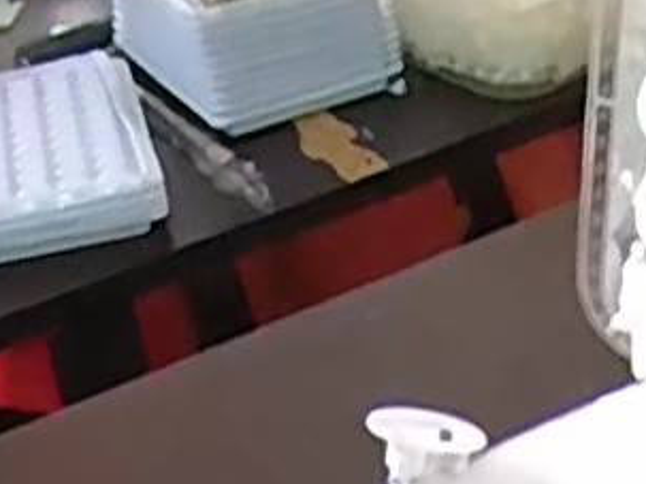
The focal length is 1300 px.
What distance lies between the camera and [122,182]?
1.668 feet

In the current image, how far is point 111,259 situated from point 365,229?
111mm

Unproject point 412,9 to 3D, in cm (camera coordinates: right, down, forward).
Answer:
(4.0, -10.4, 58.3)

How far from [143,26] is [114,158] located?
136 millimetres

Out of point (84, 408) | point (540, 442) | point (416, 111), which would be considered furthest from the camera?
point (416, 111)

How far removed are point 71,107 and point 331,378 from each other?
0.188 m

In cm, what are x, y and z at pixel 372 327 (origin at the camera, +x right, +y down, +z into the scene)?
(1.7, 3.0, 45.3)

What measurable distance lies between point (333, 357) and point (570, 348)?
0.086 meters

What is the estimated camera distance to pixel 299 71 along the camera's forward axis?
1.873ft

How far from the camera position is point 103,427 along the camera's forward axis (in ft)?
1.393

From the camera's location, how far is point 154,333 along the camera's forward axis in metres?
0.525

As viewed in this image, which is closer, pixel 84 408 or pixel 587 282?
pixel 587 282

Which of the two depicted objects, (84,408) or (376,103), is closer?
(84,408)

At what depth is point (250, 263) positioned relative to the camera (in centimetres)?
53.4

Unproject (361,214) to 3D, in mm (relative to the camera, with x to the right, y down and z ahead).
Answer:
(16, -12, 547)

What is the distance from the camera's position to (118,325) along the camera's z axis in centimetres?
51.4

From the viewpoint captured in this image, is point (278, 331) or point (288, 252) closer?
point (278, 331)

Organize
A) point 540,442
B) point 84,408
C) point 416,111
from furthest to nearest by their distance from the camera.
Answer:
point 416,111 > point 84,408 > point 540,442

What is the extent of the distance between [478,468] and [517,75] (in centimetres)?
25.4

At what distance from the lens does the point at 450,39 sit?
1.889 feet

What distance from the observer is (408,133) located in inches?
22.26

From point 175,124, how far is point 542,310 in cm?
19.9

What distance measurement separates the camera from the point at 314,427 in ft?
1.499
